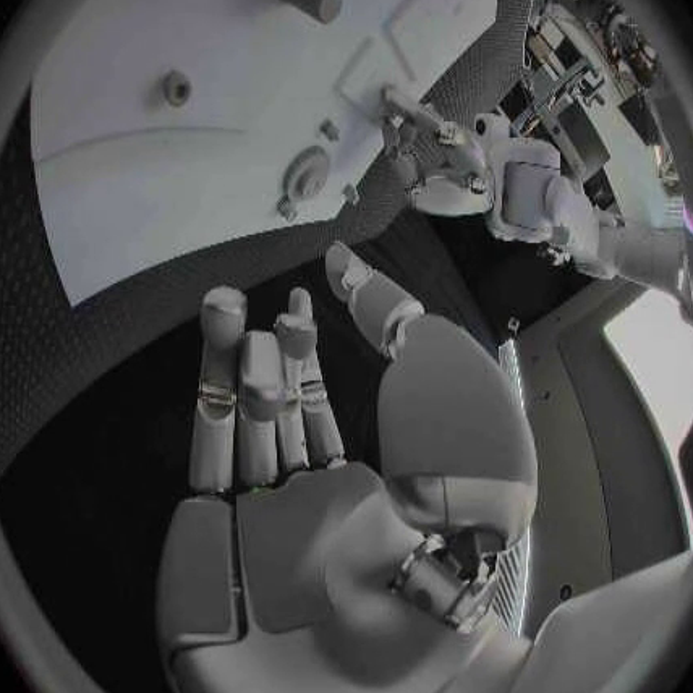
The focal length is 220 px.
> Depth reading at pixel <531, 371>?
Approx. 2.03 meters.
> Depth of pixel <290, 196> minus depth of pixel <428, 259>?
Approx. -1.73 meters.
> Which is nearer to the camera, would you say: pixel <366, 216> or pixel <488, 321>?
Pixel <366, 216>.
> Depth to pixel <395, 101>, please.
Approx. 0.17 meters.
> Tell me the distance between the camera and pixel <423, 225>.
Approx. 2.05 meters.
